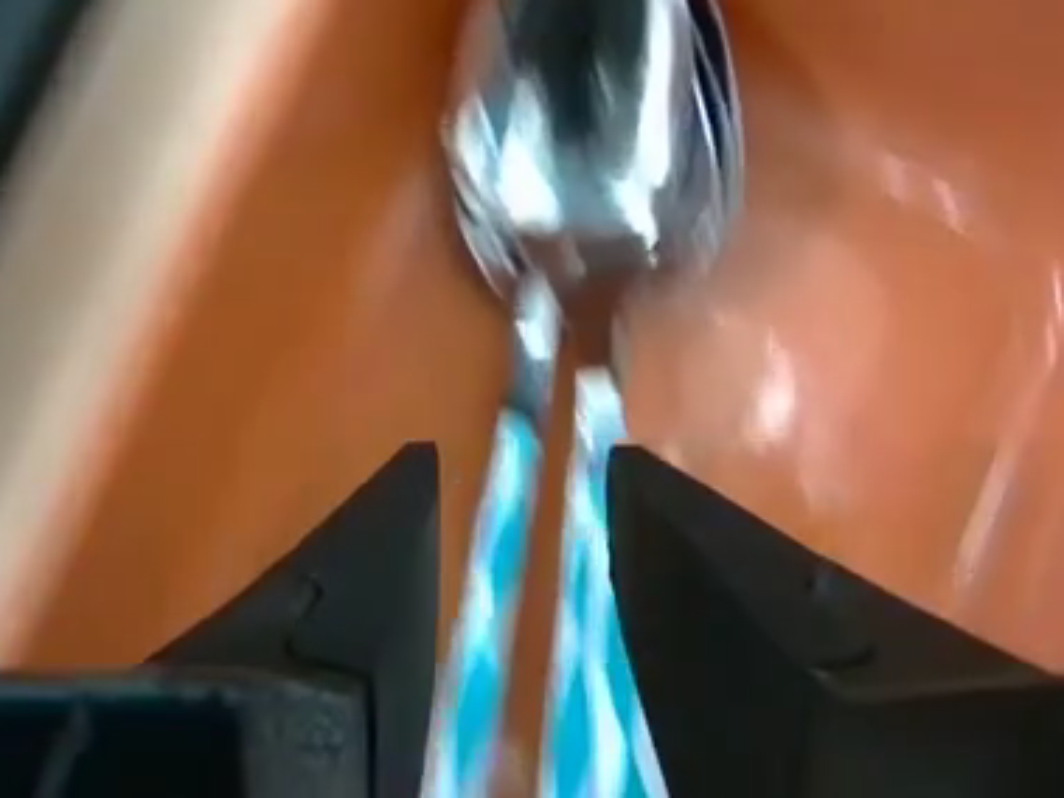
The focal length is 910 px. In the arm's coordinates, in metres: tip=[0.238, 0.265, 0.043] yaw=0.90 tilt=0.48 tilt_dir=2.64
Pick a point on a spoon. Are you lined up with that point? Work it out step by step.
Spoon: at (593, 130)
Spot straight below the gripper: (527, 469)
Offset right in the image ≈ 0.012 m
Offset up in the image ≈ 0.051 m
Image right, in the arm's axes = (cos(yaw), sin(yaw)) = (cos(0.90), sin(0.90)) = (0.622, 0.783)
Image up, in the arm's axes = (-sin(yaw), cos(yaw)) = (-0.783, 0.622)
Move = offset right × image right + offset up × image up = 0.012 × (0.622, 0.783) + 0.051 × (-0.783, 0.622) = (-0.032, 0.041) m
Goal = tip + move = (0.238, 0.265) + (-0.032, 0.041) = (0.206, 0.306) m
Length of the move = √((-0.032)² + 0.041²) = 0.052 m
Lined up (within 0.02 m)? 0.052 ≥ 0.02, so no
